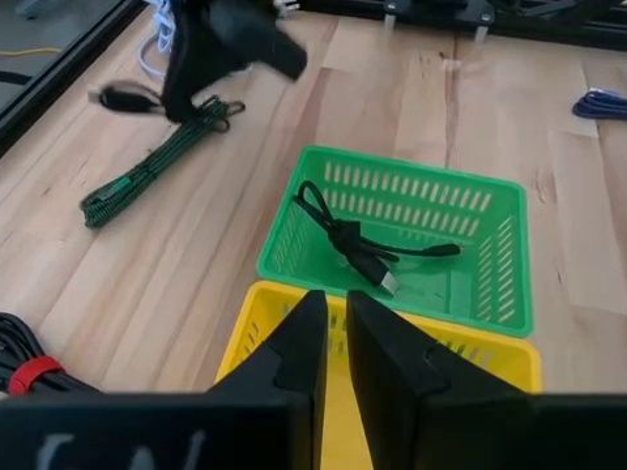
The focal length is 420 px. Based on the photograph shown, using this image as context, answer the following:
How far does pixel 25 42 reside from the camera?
2015mm

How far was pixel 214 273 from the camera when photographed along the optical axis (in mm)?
302

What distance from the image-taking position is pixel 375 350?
3.12 inches

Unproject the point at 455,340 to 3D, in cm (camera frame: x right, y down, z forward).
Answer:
(7.5, 5.6, 22.4)

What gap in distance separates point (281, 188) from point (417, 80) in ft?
0.682

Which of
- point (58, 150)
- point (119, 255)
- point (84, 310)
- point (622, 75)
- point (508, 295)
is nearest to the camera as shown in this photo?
point (508, 295)

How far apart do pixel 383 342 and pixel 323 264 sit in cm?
23.4

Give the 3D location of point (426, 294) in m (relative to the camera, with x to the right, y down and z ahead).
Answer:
(0.078, 0.041, 0.296)

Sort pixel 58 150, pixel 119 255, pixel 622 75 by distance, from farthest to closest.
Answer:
pixel 622 75
pixel 58 150
pixel 119 255

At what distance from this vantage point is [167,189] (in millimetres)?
348

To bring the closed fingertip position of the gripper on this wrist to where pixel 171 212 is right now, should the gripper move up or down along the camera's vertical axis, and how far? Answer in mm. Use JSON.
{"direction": "up", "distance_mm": 38}

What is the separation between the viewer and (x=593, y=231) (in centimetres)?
33.5

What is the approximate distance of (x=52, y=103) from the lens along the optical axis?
1.354 ft

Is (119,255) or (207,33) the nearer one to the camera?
(207,33)

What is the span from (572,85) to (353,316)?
1.565ft

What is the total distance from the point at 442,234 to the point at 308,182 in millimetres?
111

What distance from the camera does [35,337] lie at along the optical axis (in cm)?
26.9

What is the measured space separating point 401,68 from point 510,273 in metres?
0.290

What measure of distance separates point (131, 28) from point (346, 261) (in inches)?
16.14

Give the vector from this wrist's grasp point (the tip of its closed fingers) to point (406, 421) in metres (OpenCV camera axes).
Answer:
(0.008, 0.009, -0.045)

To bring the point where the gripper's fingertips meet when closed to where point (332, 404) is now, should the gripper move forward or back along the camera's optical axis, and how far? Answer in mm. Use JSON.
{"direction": "forward", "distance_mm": 141}

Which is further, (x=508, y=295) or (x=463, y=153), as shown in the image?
(x=463, y=153)

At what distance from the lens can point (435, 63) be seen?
0.469 meters

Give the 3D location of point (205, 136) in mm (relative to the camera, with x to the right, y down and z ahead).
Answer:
(-100, -91, 388)

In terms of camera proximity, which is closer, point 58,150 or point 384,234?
point 384,234

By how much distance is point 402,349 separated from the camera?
73mm

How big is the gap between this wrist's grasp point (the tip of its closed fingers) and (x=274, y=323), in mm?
145
